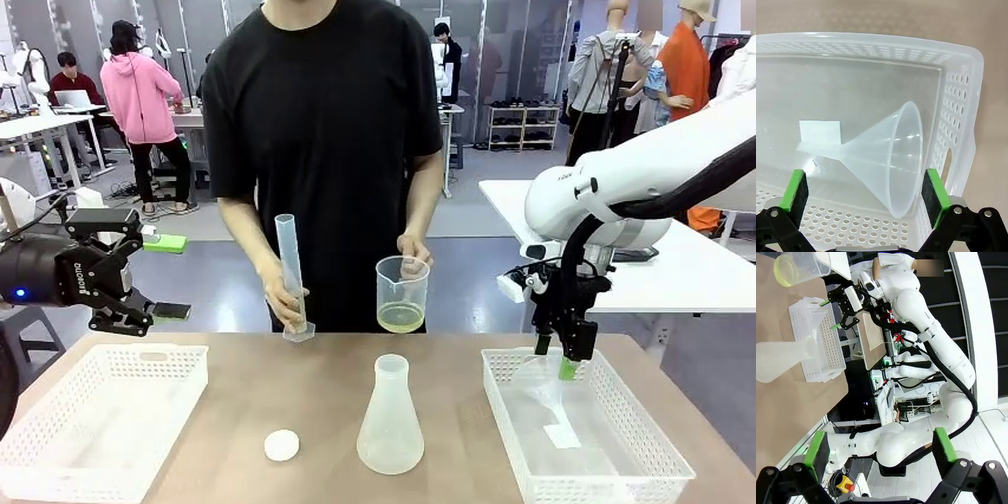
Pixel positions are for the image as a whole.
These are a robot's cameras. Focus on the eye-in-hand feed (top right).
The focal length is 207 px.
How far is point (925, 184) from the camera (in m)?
0.130
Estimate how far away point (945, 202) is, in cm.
10.2
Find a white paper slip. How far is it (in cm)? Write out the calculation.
Location: (820, 134)
Edge pixels: (820, 121), (820, 144)
Span in pixels = 144 - 121 = 23 px
True span ~ 2.8 cm
Depth = focal length * true span / span in pixels = 207 * 2.8 / 23 = 25.2 cm
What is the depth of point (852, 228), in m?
0.222
